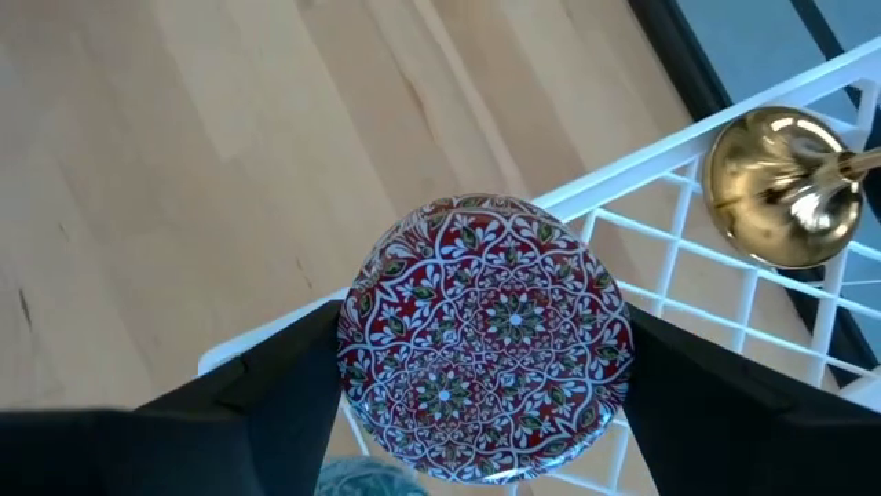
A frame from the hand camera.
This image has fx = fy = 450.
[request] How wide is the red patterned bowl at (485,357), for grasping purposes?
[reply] 2.3 inches
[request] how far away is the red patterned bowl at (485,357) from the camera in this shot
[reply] 3.5 inches
